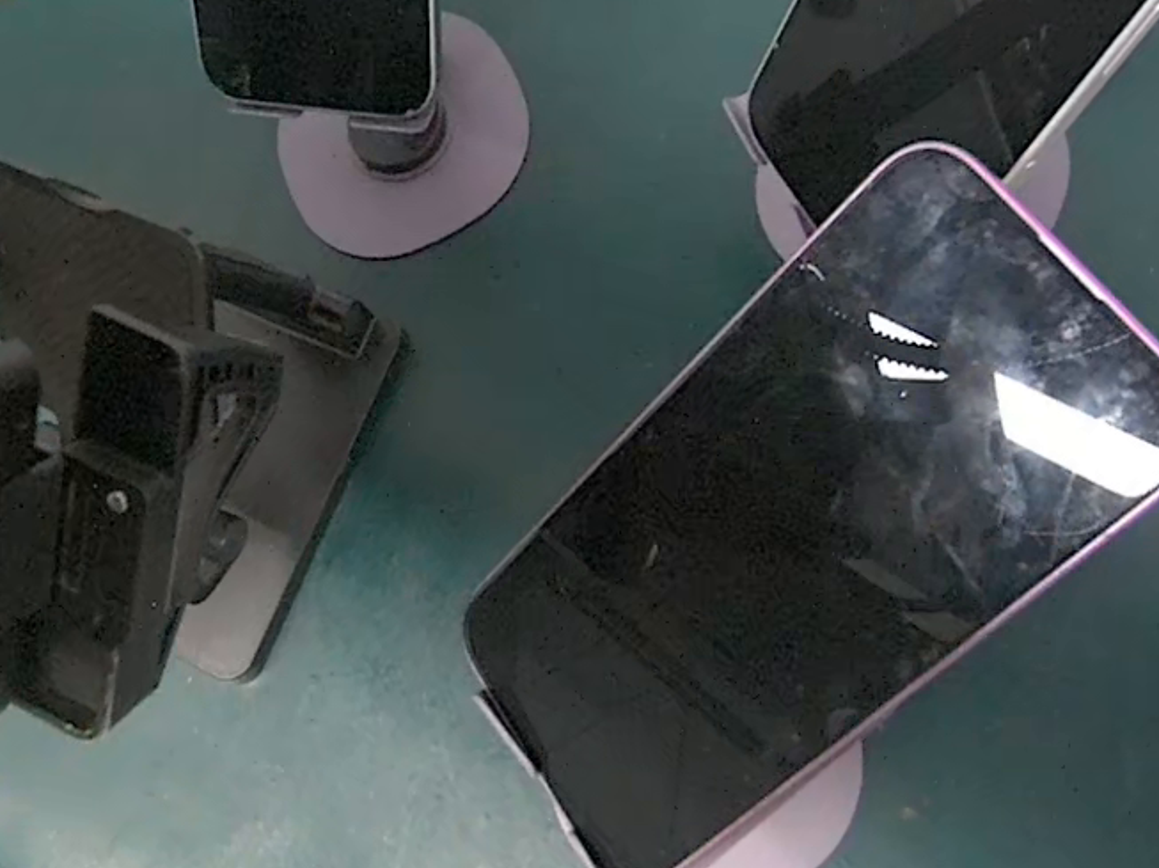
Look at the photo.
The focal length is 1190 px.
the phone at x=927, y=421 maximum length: 14 centimeters
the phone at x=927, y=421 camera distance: 21 centimeters
